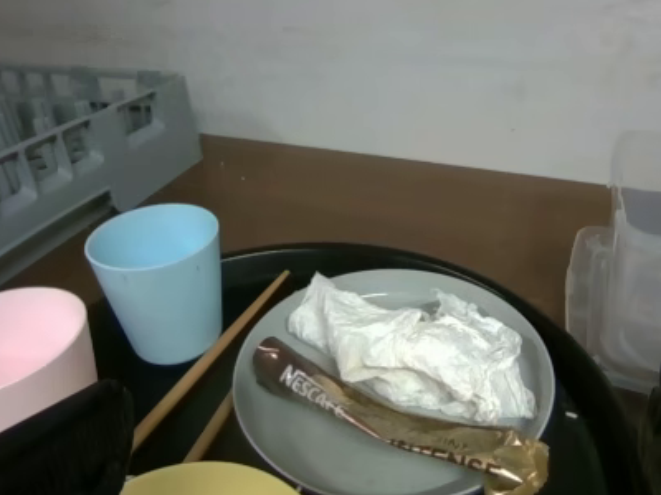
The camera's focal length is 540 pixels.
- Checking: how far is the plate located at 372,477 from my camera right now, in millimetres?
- 274 mm.
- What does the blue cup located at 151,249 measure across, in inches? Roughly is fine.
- Just about 3 in.
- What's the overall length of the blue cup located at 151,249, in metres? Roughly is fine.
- close to 0.10 m
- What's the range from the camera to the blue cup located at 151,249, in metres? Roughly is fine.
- Roughly 0.36 m.
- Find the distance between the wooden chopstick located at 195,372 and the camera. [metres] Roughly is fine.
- 0.33 m or so.
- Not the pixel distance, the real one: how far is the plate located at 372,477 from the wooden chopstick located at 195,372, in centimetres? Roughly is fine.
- It's about 13 cm.
